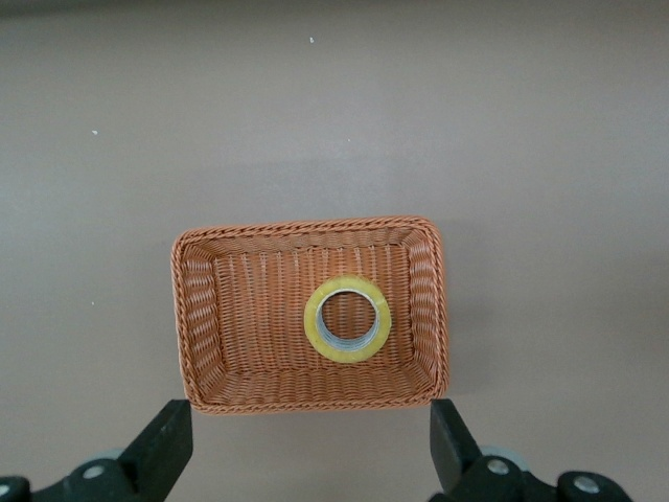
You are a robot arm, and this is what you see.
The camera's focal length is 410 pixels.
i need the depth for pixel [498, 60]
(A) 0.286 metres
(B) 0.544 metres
(B)
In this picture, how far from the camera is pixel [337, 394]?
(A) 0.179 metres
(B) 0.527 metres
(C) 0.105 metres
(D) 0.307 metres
(B)
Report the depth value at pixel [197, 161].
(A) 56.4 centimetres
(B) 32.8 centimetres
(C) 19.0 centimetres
(A)
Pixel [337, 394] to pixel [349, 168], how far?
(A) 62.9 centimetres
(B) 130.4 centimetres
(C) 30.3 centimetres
(C)
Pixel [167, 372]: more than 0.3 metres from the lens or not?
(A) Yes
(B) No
(A)
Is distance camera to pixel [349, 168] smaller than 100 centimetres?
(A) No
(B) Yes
(B)
